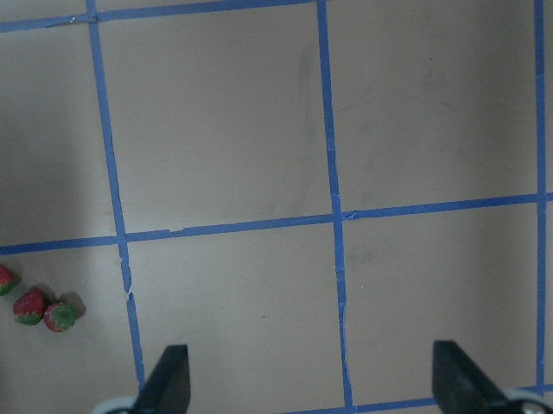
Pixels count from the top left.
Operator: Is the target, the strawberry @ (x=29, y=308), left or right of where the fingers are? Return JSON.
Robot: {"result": "left"}
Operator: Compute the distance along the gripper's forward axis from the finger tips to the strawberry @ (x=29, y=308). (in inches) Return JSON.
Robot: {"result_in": 10.3}
